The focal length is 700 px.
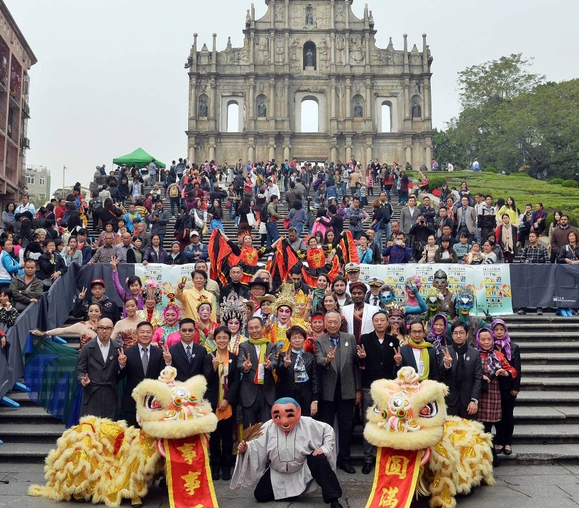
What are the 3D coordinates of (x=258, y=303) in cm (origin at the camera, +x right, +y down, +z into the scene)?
(-43, 68, 962)

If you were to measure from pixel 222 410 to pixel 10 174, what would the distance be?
1407 inches

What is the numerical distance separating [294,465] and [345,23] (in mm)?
49856

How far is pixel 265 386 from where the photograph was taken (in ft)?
25.7

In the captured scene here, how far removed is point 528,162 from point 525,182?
17.1 m

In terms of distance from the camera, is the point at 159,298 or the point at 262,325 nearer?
the point at 262,325

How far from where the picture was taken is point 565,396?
9.84 meters

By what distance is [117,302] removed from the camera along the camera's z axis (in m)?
12.3

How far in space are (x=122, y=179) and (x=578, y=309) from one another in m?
15.8

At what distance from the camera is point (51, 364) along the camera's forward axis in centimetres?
891

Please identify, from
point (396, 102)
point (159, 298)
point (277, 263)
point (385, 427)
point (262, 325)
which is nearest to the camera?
point (385, 427)

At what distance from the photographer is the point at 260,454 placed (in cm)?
695

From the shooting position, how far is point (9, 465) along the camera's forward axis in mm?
8049

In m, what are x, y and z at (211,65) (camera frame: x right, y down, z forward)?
(-5.82, -13.99, 51.71)

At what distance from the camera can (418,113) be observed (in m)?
51.8

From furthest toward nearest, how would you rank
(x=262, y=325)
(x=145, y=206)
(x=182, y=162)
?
(x=182, y=162) → (x=145, y=206) → (x=262, y=325)

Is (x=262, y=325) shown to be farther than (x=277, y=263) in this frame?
No

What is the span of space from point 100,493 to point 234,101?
47768 mm

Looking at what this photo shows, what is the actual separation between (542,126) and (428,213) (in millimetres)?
35657

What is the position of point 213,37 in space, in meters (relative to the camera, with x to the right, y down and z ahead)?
(-5.66, -16.23, 52.14)

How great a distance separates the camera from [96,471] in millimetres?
6896

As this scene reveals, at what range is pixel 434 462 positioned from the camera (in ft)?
22.3
